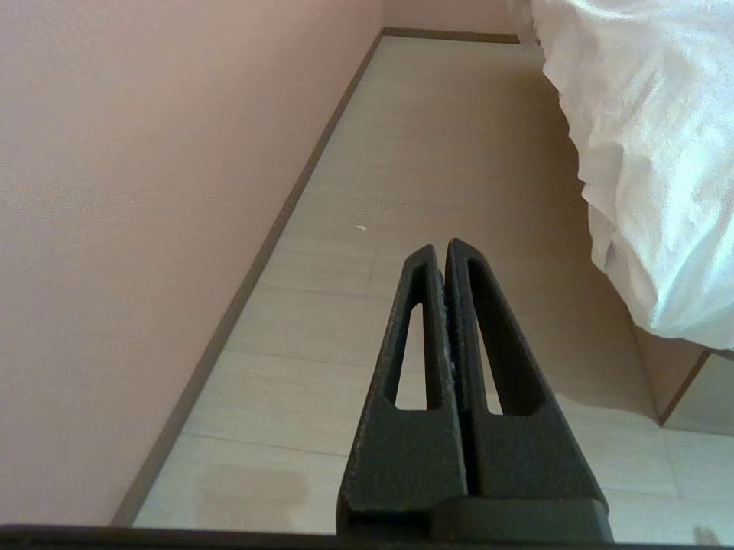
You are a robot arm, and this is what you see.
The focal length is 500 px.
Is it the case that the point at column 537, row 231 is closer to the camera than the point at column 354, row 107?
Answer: yes
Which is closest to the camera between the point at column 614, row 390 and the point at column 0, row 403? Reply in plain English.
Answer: That would be the point at column 0, row 403.
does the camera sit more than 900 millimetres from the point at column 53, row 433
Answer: no
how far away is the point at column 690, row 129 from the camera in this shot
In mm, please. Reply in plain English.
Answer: About 513 millimetres.
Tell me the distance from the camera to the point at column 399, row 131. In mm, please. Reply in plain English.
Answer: The depth is 1754 millimetres.
